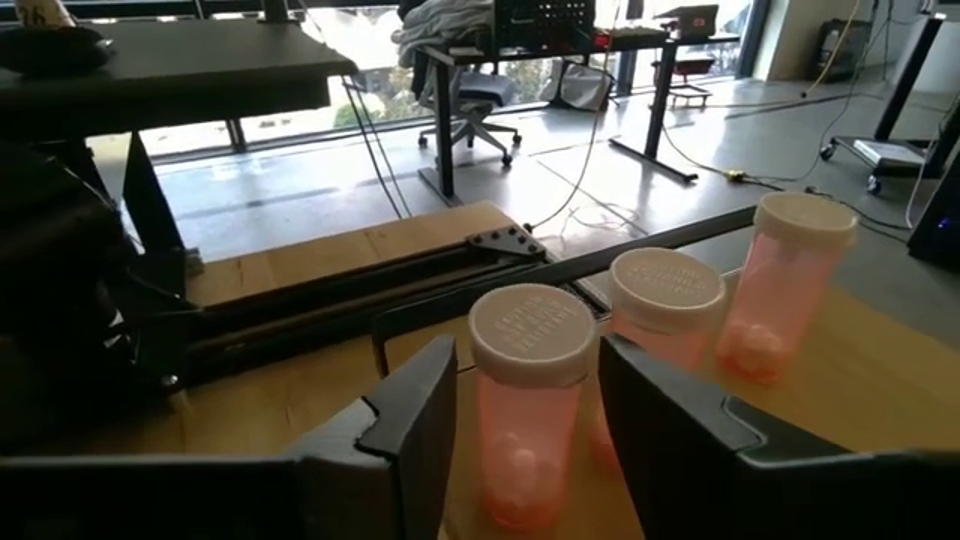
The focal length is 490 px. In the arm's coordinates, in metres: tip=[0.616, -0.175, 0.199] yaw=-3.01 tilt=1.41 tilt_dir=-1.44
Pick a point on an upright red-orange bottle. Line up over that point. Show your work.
Upright red-orange bottle: at (524, 413)
Where the gripper would land: (537, 354)
Offset right in the image ~ -0.004 m
Offset up in the image ~ -0.012 m
Image right, in the arm's axes = (cos(yaw), sin(yaw)) = (cos(-3.01), sin(-3.01)) = (-0.991, -0.131)
Image up, in the arm's axes = (-sin(yaw), cos(yaw)) = (0.131, -0.991)
Move = offset right * image right + offset up * image up = -0.004 * (-0.991, -0.131) + (-0.012) * (0.131, -0.991) = (0.002, 0.012) m
New position = tip + move = (0.616, -0.175) + (0.002, 0.012) = (0.618, -0.163) m
Distance to move = sqrt(0.002**2 + 0.012**2) = 0.012 m
Lined up already (within 0.02 m)? 0.012 < 0.02, so yes
